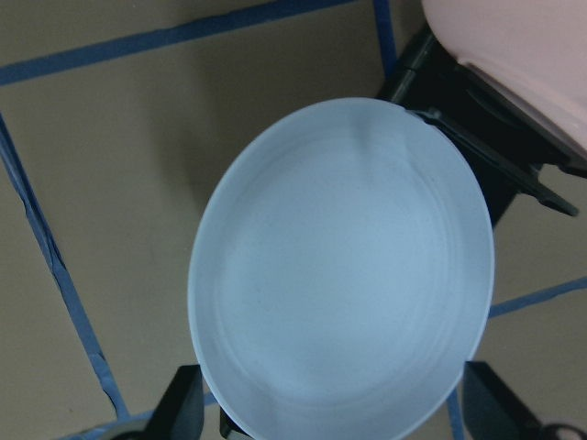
- Depth estimate for the point at x=293, y=310, please.
A) 1.004 m B) 0.518 m C) 0.267 m
- C)
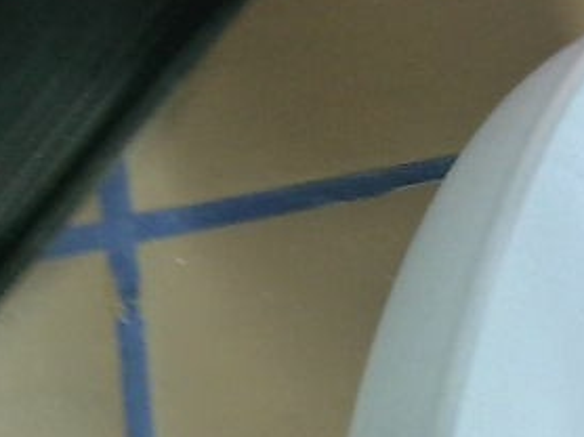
- Depth estimate for the point at x=49, y=68, please.
A) 0.267 m B) 0.528 m
- A)
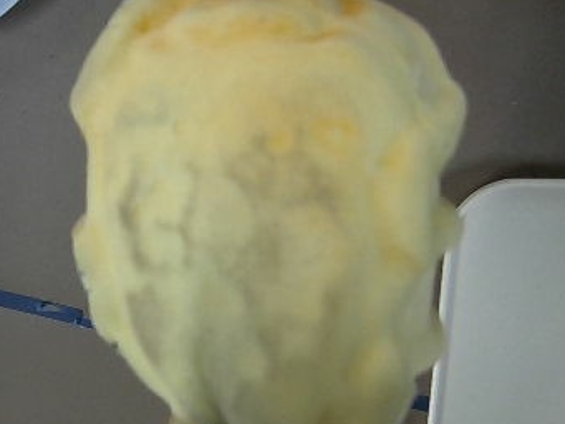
- Depth estimate for the point at x=426, y=133, please.
A) 0.219 m B) 0.155 m
- B)
